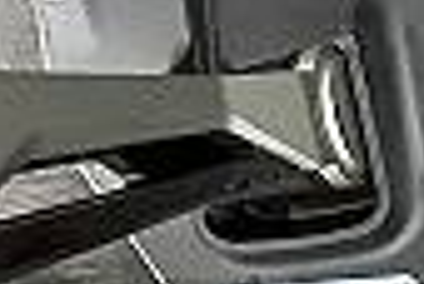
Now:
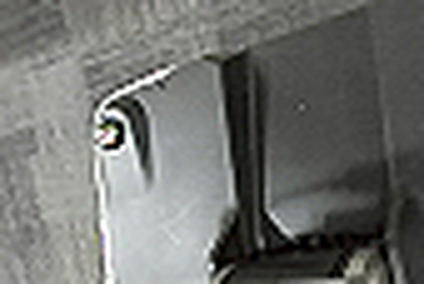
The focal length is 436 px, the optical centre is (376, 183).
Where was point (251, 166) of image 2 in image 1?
[203, 1]
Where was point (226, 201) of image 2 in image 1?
[177, 36]
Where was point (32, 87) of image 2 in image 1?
out of view
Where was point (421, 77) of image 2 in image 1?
out of view
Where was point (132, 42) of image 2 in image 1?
out of view
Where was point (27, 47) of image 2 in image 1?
out of view
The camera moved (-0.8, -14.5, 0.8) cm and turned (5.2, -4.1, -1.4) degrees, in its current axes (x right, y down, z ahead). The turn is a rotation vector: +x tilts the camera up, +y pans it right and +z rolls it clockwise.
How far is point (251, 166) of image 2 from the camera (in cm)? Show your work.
Match in image 1: (203, 1)
Lens distortion: small
Corrected for the turn = (203, 1) rotated by (-5.2, 4.1, 1.4) degrees = (247, 46)
Parallax in y = 46 - 166 = -120 px
Pixels from centre = 46 - 183 = -137 px
Depth = (focal length * move down - pixels from centre * move ahead) / parallax = (436 * (-14.5) - (-137) * 0.8) / (-120) = (-6322 - (-109.6)) / (-120) = -6212.4 / (-120) = 51.8 cm
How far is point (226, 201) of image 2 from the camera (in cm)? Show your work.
Match in image 1: (177, 36)
Lens distortion: small
Corrected for the turn = (177, 36) rotated by (-5.2, 4.1, 1.4) degrees = (221, 78)
Parallax in y = 78 - 201 = -123 px
Pixels from centre = 78 - 183 = -105 px
Depth = (focal length * move down - pixels from centre * move ahead) / parallax = (436 * (-14.5) - (-105) * 0.8) / (-123) = (-6322 - (-84)) / (-123) = -6238 / (-123) = 50.7 cm
